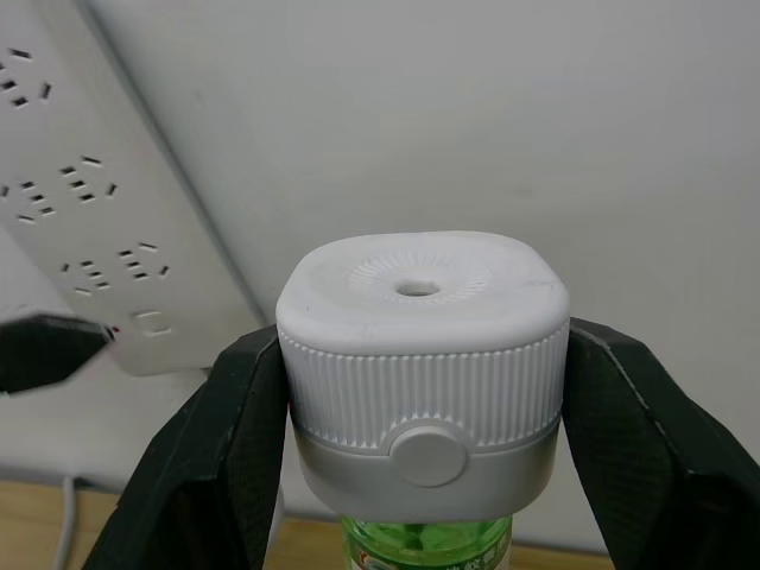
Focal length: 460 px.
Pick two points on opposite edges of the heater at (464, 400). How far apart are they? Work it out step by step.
True size ≈ 4.9 cm
Edges: (292, 400), (561, 400)
Size in pixels = 561 - 292 = 269 px
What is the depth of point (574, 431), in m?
0.087
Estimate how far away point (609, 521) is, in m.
0.073
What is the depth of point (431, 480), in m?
0.079
